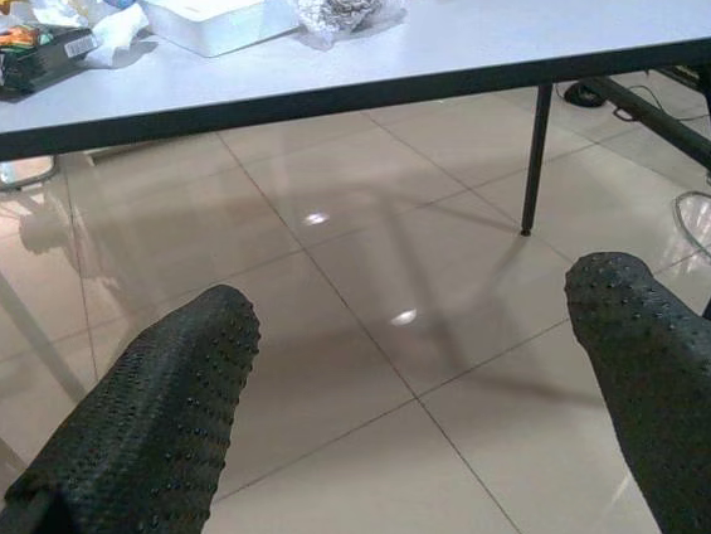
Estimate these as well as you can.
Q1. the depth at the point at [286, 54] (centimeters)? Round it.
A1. 43

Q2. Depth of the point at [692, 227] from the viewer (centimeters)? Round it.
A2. 127

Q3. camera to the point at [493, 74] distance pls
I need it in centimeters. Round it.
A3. 39

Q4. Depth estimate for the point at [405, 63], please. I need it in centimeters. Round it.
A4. 40

